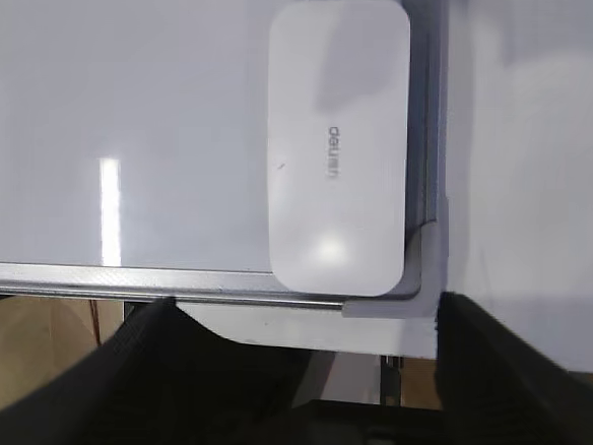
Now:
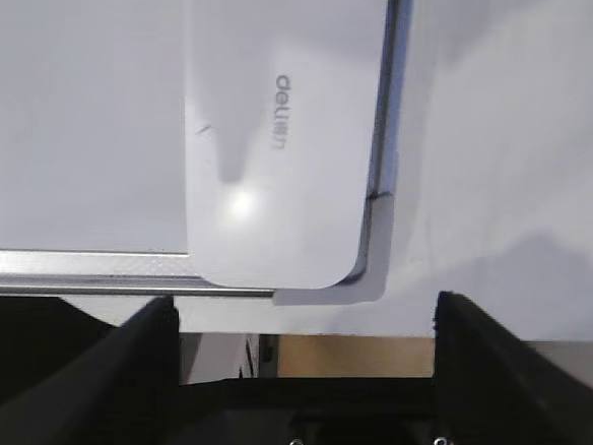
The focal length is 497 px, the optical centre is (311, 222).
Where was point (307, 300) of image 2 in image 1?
[369, 312]
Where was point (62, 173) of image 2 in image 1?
[190, 211]
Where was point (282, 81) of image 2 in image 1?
[333, 130]
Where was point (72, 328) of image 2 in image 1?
[191, 335]
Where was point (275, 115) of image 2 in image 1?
[329, 153]
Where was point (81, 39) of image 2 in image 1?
[207, 117]
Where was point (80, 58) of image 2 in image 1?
[206, 130]
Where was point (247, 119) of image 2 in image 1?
[309, 157]
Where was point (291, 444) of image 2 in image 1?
out of view
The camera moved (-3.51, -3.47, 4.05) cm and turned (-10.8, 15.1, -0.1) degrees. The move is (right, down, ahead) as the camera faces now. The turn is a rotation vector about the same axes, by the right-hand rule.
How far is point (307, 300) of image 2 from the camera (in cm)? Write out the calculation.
Same point in image 1: (369, 312)
Lens distortion: small
Corrected for the turn = (369, 312) rotated by (10.8, -15.1, 0.1) degrees = (237, 217)
Disparity in y = 217 - 300 = -83 px
Pixels from centre = 217 - 222 = -5 px
Depth = (focal length × move down - pixels from centre × move ahead) / disparity = (497 × (-3.47) - (-5) × 4.05) / (-83) = (-1724.59 - (-20.25)) / (-83) = -1704.34 / (-83) = 20.5 cm
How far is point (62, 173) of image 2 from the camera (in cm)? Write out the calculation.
Same point in image 1: (190, 211)
Lens distortion: small
Corrected for the turn = (190, 211) rotated by (10.8, -15.1, 0.1) degrees = (33, 108)
Disparity in y = 108 - 173 = -65 px
Pixels from centre = 108 - 222 = -114 px
Depth = (focal length × move down - pixels from centre × move ahead) / disparity = (497 × (-3.47) - (-114) × 4.05) / (-65) = (-1724.59 - (-461.7)) / (-65) = -1262.89 / (-65) = 19.4 cm
